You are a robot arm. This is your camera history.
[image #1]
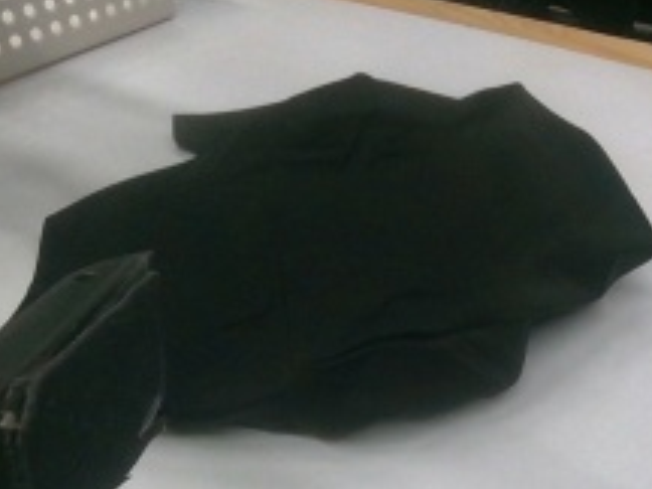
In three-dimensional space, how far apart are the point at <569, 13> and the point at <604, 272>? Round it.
My estimate is 74 inches.

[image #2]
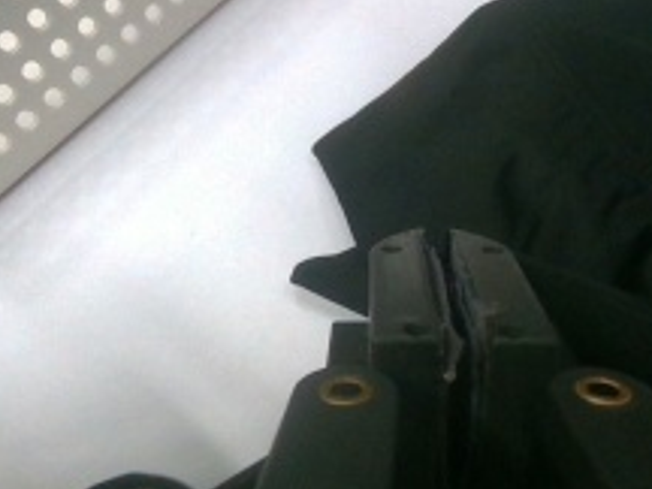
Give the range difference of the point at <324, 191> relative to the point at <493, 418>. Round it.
It's 7 inches deeper.

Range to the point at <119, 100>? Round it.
About 12 inches.

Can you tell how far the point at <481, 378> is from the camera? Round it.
Looks like 3 inches.

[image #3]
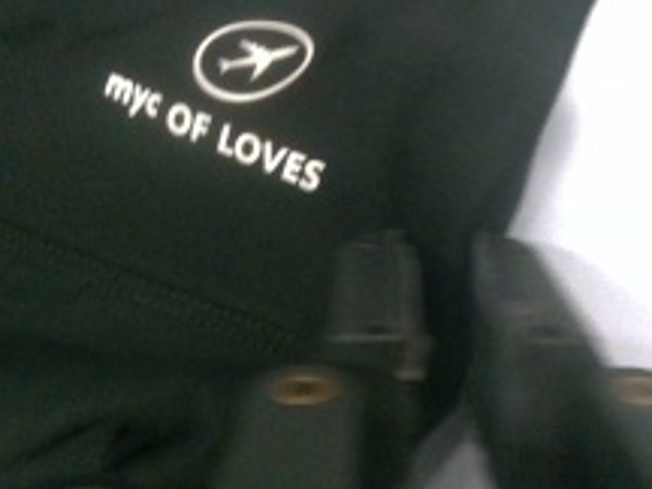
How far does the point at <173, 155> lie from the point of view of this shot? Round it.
Close to 4 inches.

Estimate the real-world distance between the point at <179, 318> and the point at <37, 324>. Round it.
It's about 1 inch.

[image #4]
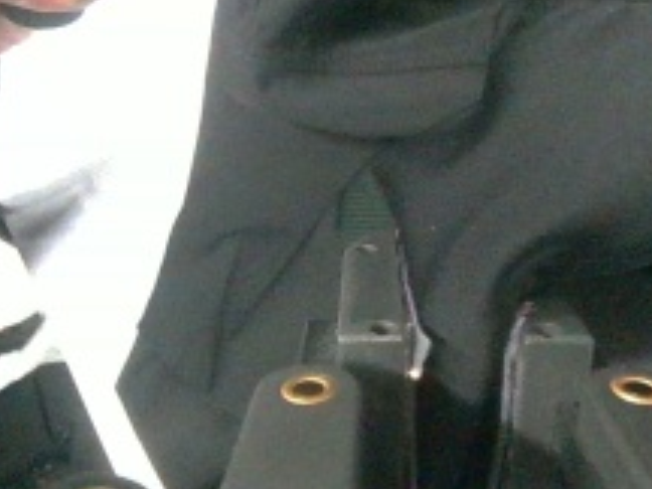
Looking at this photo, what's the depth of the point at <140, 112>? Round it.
About 11 inches.

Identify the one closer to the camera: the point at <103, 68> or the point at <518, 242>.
the point at <518, 242>

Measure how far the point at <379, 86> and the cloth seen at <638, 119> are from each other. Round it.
About 2 inches, straight-line.

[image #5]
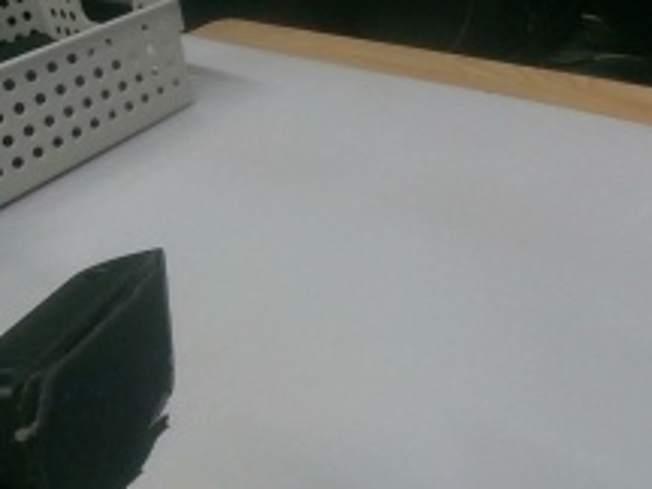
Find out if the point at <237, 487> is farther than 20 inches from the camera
No.

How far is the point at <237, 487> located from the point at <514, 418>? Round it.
Roughly 4 inches in a straight line.

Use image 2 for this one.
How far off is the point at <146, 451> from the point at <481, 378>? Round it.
roughly 7 inches

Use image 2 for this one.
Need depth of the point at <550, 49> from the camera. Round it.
That's 10 inches.

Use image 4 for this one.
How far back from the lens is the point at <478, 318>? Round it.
Around 3 inches.

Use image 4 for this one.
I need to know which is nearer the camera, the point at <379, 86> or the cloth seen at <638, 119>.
The cloth seen at <638, 119>, I think.

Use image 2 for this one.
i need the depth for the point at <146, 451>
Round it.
It's about 9 inches away.

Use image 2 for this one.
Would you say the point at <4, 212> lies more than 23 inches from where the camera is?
No.

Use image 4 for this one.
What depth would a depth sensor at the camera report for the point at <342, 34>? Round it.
The point at <342, 34> sits about 6 inches away.

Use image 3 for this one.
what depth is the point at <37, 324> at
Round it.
It's roughly 4 inches from the lens.

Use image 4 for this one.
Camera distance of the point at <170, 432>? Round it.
That's 8 inches.

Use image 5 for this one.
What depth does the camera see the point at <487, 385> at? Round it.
Around 10 inches.

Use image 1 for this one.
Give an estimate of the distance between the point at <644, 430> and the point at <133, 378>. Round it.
Somewhere around 7 inches.

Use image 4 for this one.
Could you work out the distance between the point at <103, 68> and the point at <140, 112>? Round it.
I get 2 inches.

